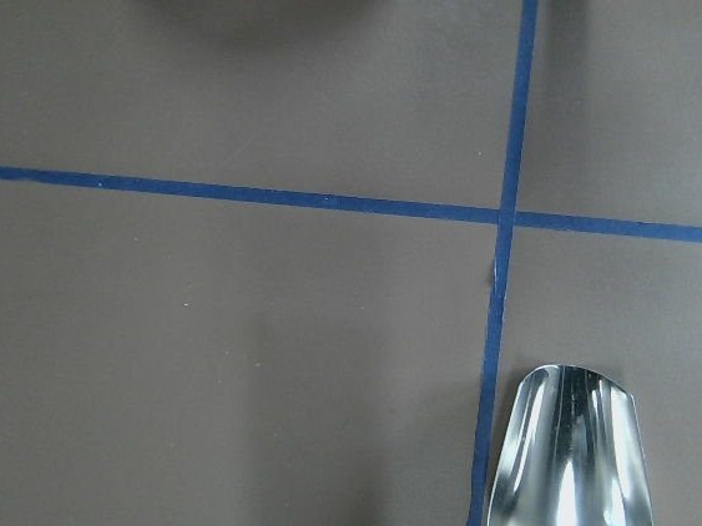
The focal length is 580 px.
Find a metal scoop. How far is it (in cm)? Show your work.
Position in the image: (569, 511)
Opposite edges: (495, 481), (646, 481)
Span in the image = 646 - 495 = 151 px
True span ≈ 9.4 cm
Depth = focal length × true span / span in the image = 580 × 9.4 / 151 = 36.1 cm
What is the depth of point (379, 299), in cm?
39.6
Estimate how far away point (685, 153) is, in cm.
38.1
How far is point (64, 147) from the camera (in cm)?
41.8
